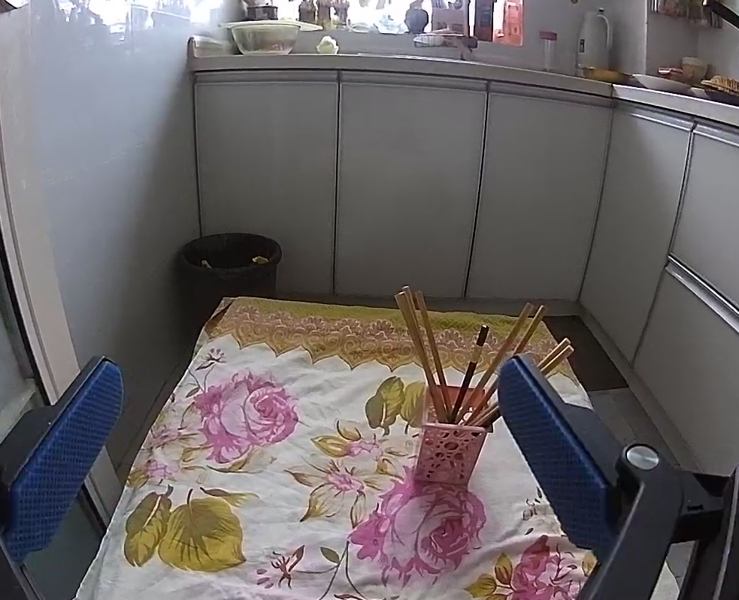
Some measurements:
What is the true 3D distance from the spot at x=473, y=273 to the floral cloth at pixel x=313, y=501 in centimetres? ~102.0 cm
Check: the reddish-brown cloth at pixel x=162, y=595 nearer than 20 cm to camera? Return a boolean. can't see any reddish-brown cloth
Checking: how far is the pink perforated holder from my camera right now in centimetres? ~50.1 cm
